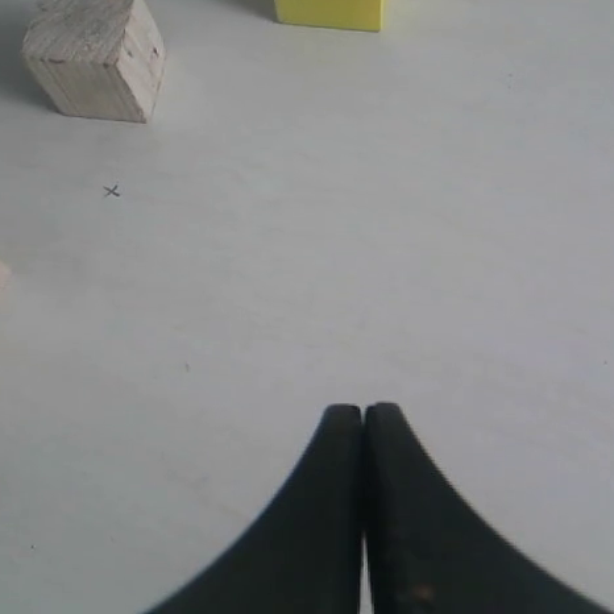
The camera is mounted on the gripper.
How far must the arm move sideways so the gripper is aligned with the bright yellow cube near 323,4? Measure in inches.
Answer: left: 0.6
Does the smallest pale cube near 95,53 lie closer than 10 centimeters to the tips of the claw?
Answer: no
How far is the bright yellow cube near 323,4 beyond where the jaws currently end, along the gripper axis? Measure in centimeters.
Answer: 29.1
